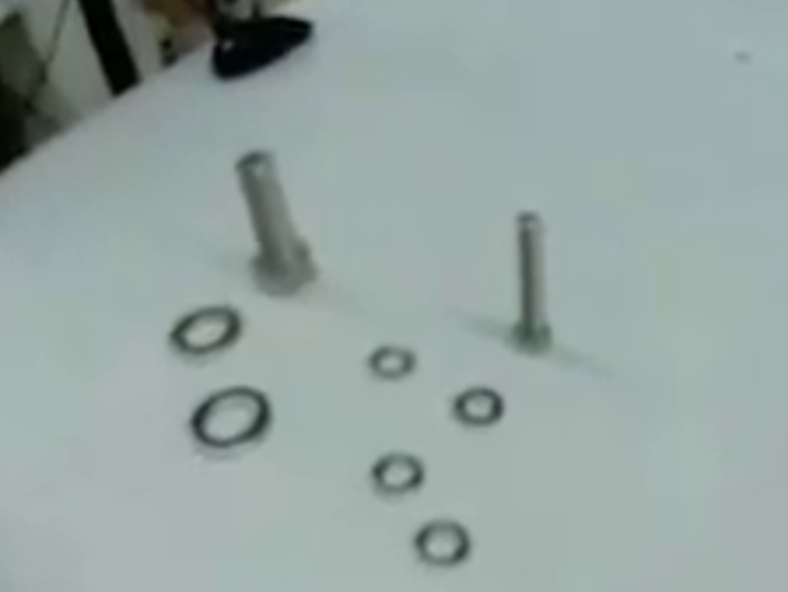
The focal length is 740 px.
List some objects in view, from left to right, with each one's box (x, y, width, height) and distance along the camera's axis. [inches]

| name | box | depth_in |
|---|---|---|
| metal ring washer | [168, 305, 74, 56] | 13.9 |
| metal ring washer | [189, 385, 84, 67] | 12.1 |
| silver metal bolt | [238, 151, 77, 143] | 14.1 |
| metal ring washer | [413, 518, 60, 49] | 9.5 |
| silver metal bolt | [511, 214, 42, 140] | 11.8 |

